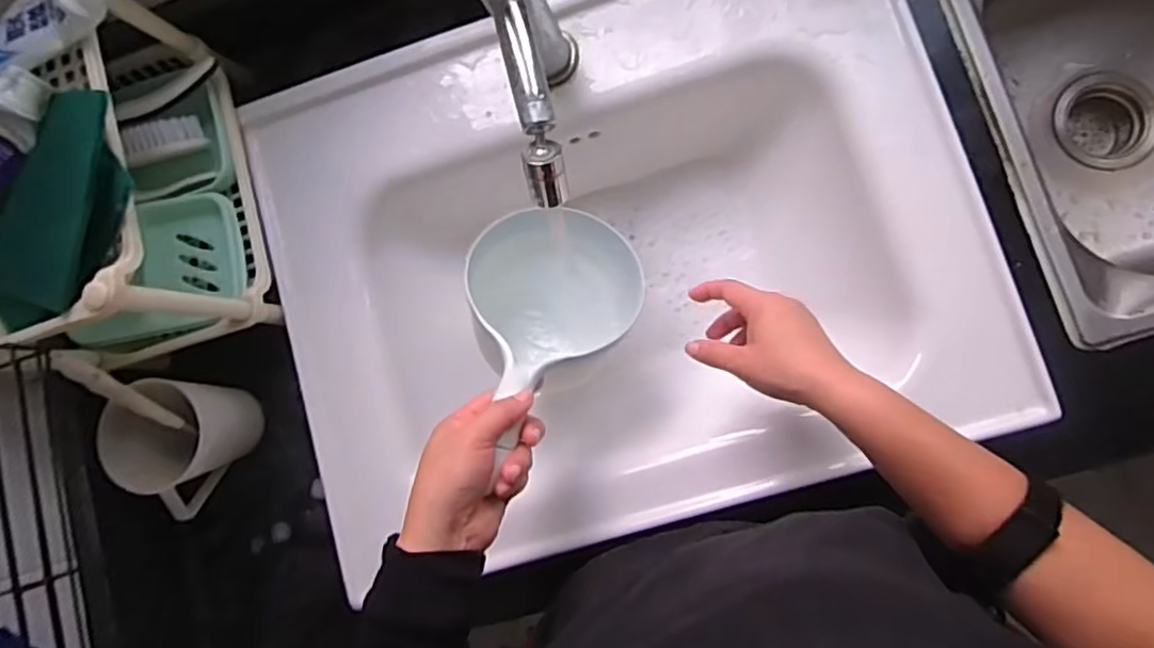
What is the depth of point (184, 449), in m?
0.53
